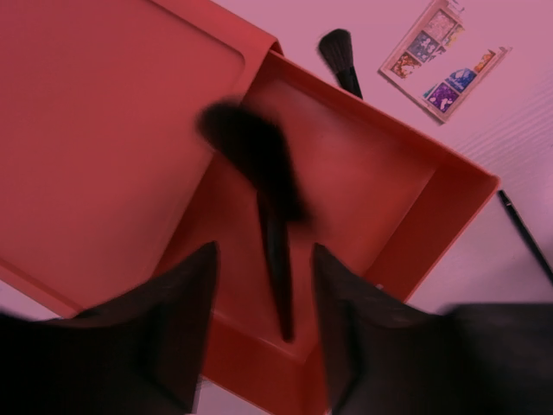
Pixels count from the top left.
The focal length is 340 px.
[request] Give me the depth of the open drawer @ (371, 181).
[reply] 22.4cm
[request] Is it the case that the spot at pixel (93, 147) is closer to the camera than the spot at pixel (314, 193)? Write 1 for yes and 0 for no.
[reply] 1
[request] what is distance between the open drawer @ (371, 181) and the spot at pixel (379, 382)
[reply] 17.9cm
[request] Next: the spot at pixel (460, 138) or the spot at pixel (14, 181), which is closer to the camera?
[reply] the spot at pixel (14, 181)
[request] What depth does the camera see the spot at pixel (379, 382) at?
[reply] 5.8cm
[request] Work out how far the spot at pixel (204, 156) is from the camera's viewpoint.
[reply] 16.4cm
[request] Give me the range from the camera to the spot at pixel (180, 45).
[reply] 15.5cm
